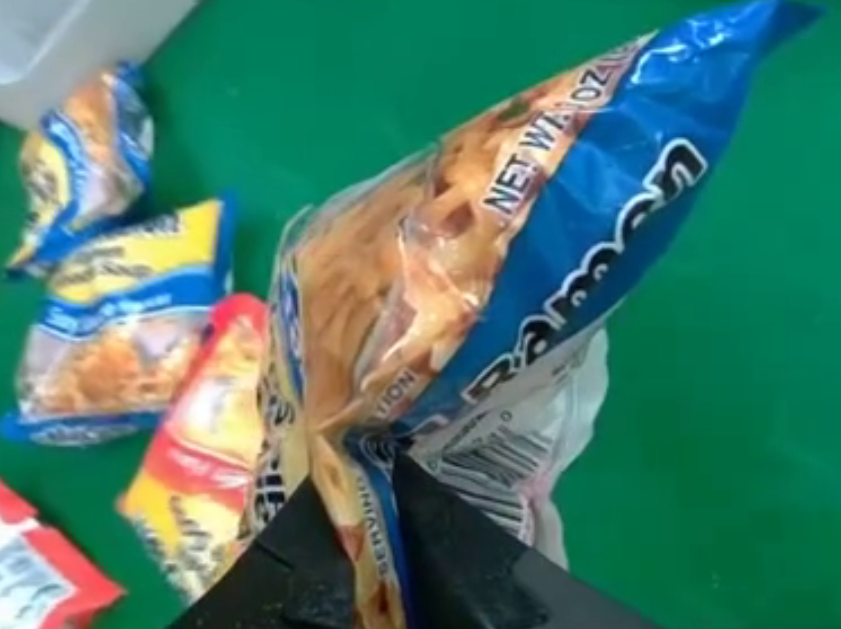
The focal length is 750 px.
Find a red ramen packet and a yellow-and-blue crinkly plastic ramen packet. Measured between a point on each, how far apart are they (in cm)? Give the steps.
Red ramen packet: at (3, 585), depth ≈ 34.5 cm
Yellow-and-blue crinkly plastic ramen packet: at (138, 282), depth ≈ 35.0 cm
Gap in the image plane ≈ 15.4 cm
Depth gap = 35.0 - 34.5 = 0.5 cm
Total distance = √(gap in the image plane² + depth gap²) = √(15.4² + 0.5²) = 15.4 cm
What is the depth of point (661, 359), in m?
0.234
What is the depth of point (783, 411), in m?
0.211
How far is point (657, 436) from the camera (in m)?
0.229
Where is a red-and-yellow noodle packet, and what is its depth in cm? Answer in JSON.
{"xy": [183, 503], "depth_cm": 27.7}
